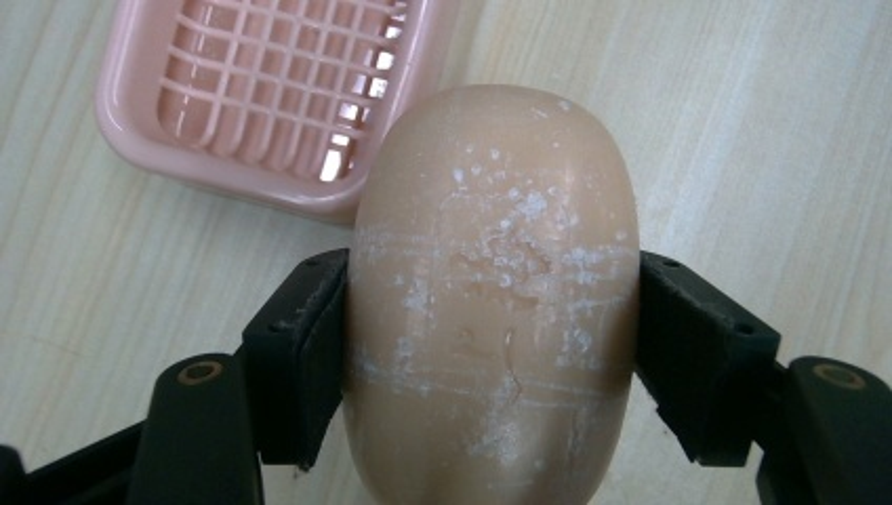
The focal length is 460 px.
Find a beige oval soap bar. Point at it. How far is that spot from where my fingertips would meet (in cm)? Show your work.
Where the fingertips would meet: pixel (485, 283), depth ≈ 11.4 cm
Beige oval soap bar: pixel (495, 295), depth ≈ 7.3 cm
Forward = object depth - fingertip depth = 7.3 - 11.4 = -4.1 cm
Right of the fingertips ≈ -0.2 cm
Down from the fingertips ≈ -0.1 cm
Distance = √(forward² + right² + down²) = √((-4.1)² + (-0.2)² + (-0.1)²) = 4.1 cm
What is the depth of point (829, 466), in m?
0.05
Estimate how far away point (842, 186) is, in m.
0.15
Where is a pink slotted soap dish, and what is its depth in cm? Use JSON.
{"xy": [261, 95], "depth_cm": 14.0}
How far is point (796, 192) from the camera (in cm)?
15.0
